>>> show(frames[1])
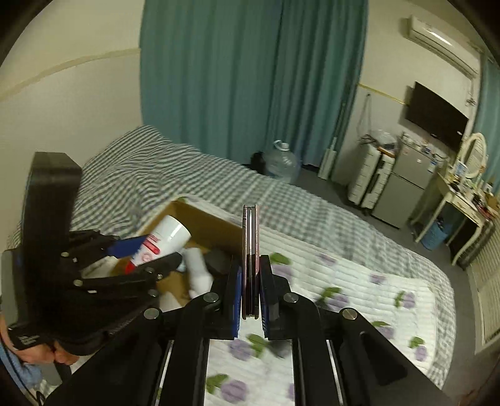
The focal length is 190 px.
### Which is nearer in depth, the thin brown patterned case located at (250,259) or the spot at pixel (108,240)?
thin brown patterned case located at (250,259)

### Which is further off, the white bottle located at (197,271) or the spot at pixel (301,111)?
spot at pixel (301,111)

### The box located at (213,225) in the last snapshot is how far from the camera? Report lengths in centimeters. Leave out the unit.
35.9

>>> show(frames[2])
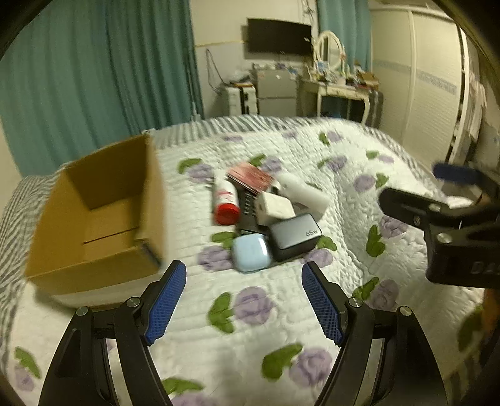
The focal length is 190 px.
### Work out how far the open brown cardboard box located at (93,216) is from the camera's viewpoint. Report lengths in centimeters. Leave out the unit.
29.1

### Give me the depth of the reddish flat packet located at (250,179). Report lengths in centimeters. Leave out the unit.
32.8

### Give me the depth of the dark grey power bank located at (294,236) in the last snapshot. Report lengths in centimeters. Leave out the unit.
23.7

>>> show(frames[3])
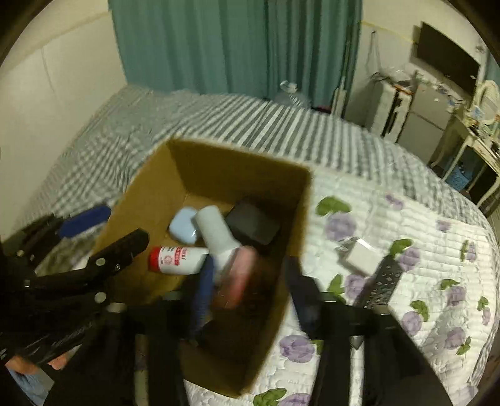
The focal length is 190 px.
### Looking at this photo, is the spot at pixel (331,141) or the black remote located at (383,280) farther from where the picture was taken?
spot at pixel (331,141)

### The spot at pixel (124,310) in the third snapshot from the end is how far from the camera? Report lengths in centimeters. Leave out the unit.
9.4

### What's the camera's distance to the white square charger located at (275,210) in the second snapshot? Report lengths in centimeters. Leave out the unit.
26.4

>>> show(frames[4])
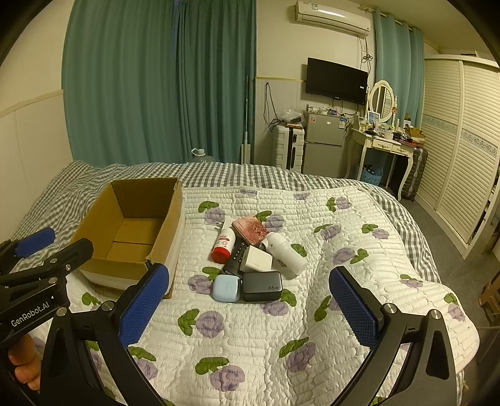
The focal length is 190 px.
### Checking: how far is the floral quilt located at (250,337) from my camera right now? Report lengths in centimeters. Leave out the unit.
24.0

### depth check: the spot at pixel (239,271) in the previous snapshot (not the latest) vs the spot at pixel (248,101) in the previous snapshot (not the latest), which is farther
spot at pixel (248,101) in the previous snapshot (not the latest)

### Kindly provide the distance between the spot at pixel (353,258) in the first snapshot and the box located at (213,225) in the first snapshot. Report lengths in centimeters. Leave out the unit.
32.2

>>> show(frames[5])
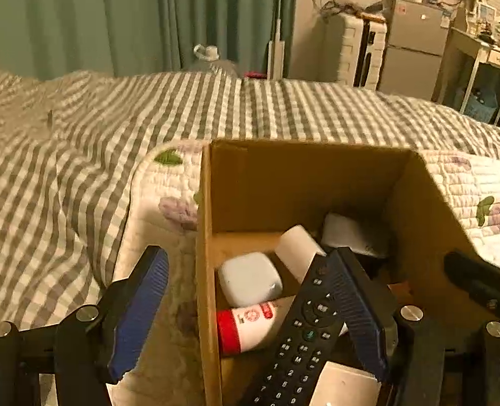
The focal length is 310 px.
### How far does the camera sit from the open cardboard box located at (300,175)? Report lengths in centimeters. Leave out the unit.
26.2

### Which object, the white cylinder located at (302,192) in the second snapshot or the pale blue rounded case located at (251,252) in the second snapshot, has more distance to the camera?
white cylinder

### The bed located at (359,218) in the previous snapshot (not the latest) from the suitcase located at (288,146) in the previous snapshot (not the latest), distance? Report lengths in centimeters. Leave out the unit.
151.9

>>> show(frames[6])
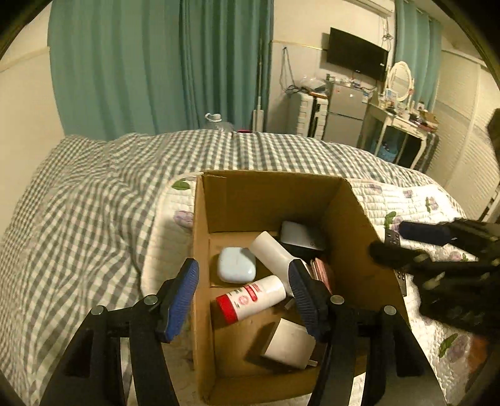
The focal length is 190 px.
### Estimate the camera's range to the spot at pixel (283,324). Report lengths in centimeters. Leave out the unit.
18.1

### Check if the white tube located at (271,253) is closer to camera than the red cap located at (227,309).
no

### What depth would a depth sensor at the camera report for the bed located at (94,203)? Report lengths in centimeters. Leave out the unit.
23.8

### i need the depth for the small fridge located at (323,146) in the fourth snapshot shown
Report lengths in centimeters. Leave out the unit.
176.9

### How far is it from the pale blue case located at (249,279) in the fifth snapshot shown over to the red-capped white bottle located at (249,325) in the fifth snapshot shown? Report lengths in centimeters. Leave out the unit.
4.5

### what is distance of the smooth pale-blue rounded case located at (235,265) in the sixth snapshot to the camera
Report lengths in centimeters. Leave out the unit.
23.3

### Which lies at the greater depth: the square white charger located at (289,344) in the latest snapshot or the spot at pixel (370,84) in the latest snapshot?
spot at pixel (370,84) in the latest snapshot

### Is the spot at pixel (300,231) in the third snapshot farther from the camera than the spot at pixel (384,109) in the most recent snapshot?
no

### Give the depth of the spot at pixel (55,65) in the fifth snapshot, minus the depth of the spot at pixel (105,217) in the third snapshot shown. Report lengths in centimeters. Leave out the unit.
77.6

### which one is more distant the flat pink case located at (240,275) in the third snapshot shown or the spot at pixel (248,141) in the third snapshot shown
spot at pixel (248,141) in the third snapshot shown

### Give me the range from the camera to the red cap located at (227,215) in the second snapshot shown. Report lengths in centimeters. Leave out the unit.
28.0

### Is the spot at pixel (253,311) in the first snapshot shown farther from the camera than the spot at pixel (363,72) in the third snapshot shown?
no

